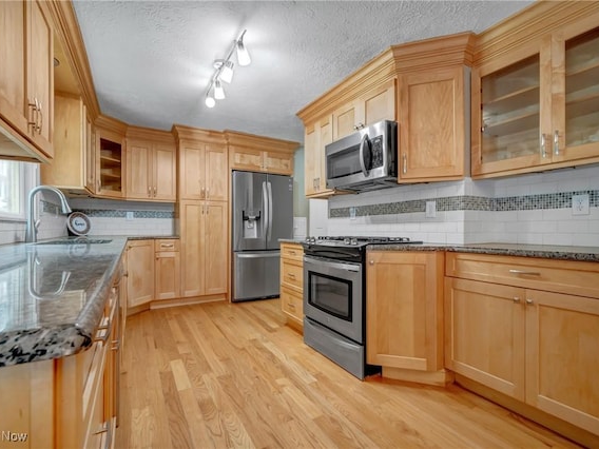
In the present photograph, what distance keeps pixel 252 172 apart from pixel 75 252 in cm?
297

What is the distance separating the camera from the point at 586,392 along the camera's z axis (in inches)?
52.5

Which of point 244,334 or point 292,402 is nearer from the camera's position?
point 292,402

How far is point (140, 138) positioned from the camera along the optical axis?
3.89 meters

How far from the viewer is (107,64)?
240cm

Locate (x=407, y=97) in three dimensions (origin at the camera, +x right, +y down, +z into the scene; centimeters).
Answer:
(79, -93, 224)

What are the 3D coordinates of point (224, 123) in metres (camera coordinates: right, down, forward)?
(-0.91, -1.22, 3.76)

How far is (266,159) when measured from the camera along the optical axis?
435 cm

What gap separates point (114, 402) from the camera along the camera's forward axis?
4.44 feet

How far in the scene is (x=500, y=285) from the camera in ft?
5.38

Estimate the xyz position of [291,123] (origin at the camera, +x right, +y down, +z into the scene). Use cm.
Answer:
(-9, -122, 373)

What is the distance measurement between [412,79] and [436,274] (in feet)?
4.61

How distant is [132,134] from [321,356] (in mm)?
3401

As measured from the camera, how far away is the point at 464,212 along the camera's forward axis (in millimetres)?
2136

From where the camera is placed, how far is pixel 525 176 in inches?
82.1

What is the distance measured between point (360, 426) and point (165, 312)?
111 inches

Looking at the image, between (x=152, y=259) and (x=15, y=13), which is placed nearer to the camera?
(x=15, y=13)

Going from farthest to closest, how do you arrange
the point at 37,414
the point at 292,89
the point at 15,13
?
the point at 292,89 → the point at 15,13 → the point at 37,414

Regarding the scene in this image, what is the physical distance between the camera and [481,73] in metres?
2.11

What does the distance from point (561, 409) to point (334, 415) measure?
3.49 feet

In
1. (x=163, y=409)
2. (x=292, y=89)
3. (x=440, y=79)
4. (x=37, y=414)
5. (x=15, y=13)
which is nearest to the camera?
(x=37, y=414)

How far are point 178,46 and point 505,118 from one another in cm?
232

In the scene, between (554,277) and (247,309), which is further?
(247,309)
